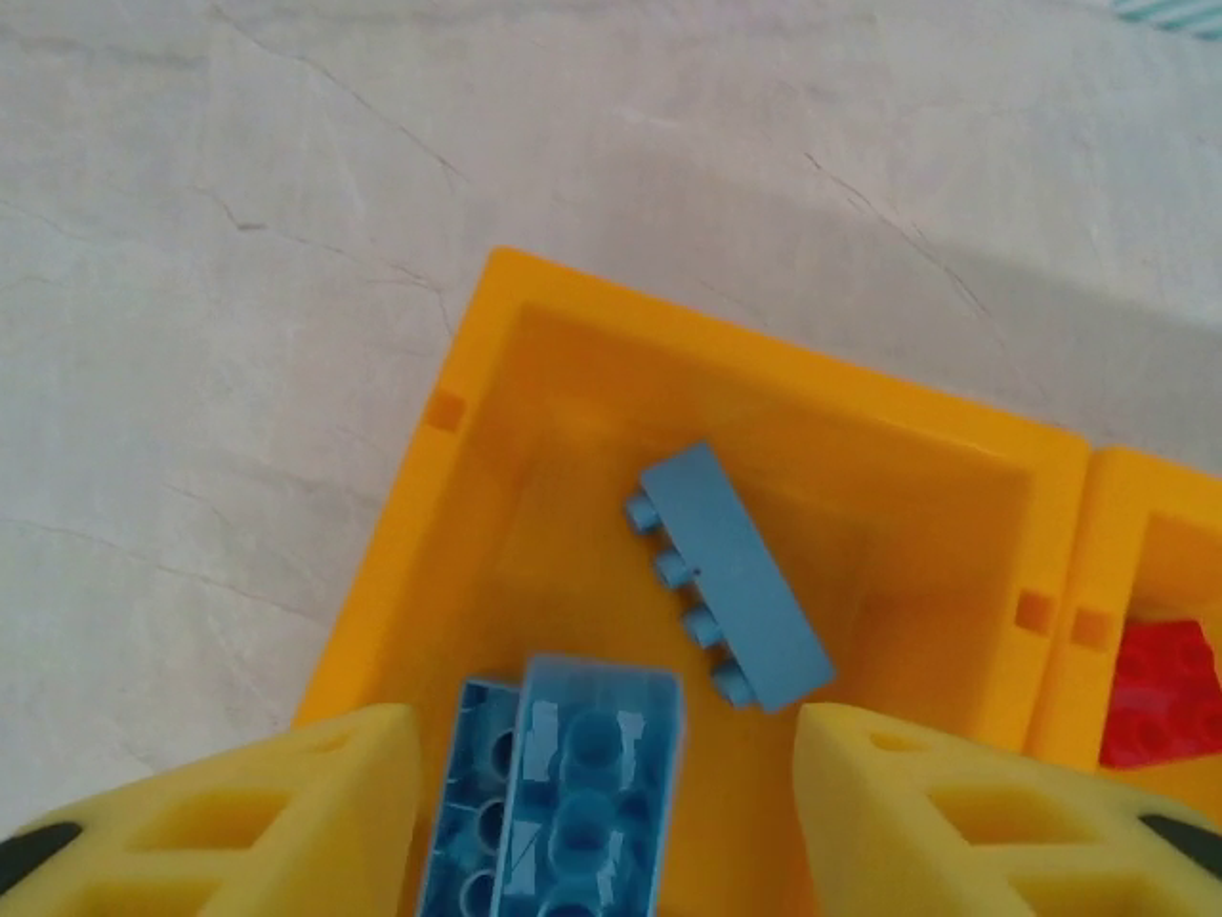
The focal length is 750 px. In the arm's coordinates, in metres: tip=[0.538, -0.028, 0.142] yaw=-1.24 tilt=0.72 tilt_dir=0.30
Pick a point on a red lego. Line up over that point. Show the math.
Red lego: pixel (1165, 711)
Spot straight below the gripper: (596, 709)
Offset right in the picture ≈ 0.137 m
Offset up in the picture ≈ -0.004 m
Picture right, in the arm's axes = (cos(yaw), sin(yaw)) = (cos(-1.24), sin(-1.24)) = (0.325, -0.946)
Picture up, in the arm's axes = (-sin(yaw), cos(yaw)) = (0.946, 0.325)
Move = offset right · picture right + offset up · picture up = 0.137 · (0.325, -0.946) + (-0.004) · (0.946, 0.325) = (0.041, -0.131) m
Goal = tip + move = (0.538, -0.028) + (0.041, -0.131) = (0.579, -0.159) m
Length of the move = √(0.041² + (-0.131)²) = 0.137 m
Already lined up (within 0.02 m)? 0.137 ≥ 0.02, so no
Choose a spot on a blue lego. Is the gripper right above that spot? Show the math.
Blue lego: pixel (749, 610)
Spot straight below the gripper: (596, 709)
Offset right in the picture ≈ 0.036 m
Offset up in the picture ≈ 0.021 m
Picture right, in the arm's axes = (cos(yaw), sin(yaw)) = (cos(-1.24), sin(-1.24)) = (0.325, -0.946)
Picture up, in the arm's axes = (-sin(yaw), cos(yaw)) = (0.946, 0.325)
Move = offset right · picture right + offset up · picture up = 0.036 · (0.325, -0.946) + 0.021 · (0.946, 0.325) = (0.032, -0.027) m
Goal = tip + move = (0.538, -0.028) + (0.032, -0.027) = (0.570, -0.055) m
Length of the move = √(0.032² + (-0.027)²) = 0.042 m
Lined up (within 0.02 m)? 0.042 ≥ 0.02, so no
